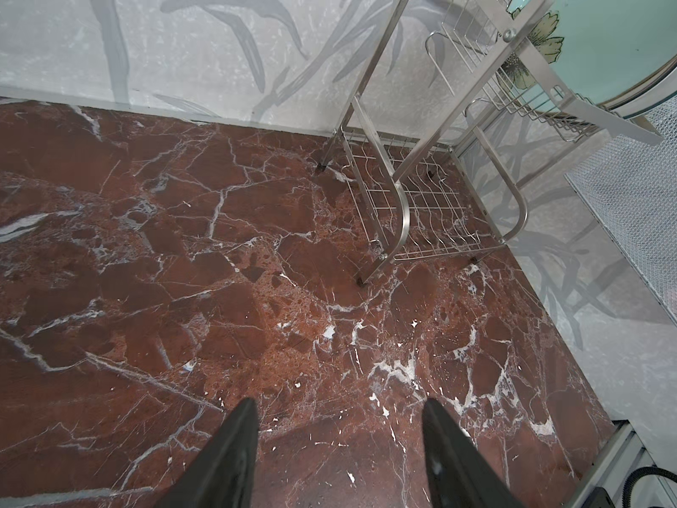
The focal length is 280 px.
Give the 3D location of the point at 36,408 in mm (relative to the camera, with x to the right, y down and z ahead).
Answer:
(-260, 125, 251)

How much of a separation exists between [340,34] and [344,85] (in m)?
0.091

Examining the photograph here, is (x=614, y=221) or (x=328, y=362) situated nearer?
(x=328, y=362)

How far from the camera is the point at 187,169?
42.3cm

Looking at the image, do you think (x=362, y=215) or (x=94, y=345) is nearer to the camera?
(x=94, y=345)

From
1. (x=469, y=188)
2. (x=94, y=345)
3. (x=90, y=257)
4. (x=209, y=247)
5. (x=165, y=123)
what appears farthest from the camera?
(x=469, y=188)

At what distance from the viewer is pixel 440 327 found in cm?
49.7

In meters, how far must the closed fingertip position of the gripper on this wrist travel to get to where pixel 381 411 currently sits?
0.326

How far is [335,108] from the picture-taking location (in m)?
0.599

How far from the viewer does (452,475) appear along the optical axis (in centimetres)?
7.0

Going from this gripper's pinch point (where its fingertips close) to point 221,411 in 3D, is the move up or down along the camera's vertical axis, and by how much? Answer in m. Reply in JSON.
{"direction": "down", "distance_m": 0.107}

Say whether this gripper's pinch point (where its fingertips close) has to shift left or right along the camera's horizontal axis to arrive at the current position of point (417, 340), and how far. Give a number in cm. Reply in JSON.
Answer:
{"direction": "right", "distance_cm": 12.7}

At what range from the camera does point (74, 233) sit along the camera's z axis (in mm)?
323

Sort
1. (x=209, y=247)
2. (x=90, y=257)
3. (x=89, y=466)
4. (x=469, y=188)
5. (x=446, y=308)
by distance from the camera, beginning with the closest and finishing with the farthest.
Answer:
(x=89, y=466), (x=90, y=257), (x=209, y=247), (x=446, y=308), (x=469, y=188)

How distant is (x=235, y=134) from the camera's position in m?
0.494

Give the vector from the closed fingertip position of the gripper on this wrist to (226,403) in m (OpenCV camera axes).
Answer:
(-0.123, 0.101, 0.215)

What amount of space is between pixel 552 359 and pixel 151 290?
0.735m

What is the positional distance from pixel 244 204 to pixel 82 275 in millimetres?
206

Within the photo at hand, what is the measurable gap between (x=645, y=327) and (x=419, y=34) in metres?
0.712

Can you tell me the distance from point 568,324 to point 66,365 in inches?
35.88

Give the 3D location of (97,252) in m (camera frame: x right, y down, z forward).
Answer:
(-0.270, -0.002, 0.325)

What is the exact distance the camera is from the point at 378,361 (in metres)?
0.413

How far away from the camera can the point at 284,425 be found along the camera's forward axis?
0.325 m

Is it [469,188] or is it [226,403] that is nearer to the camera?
[226,403]

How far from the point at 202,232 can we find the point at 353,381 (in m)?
0.278

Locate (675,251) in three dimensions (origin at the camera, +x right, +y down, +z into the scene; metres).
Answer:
(0.621, -0.004, 0.509)

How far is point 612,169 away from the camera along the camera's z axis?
0.575m
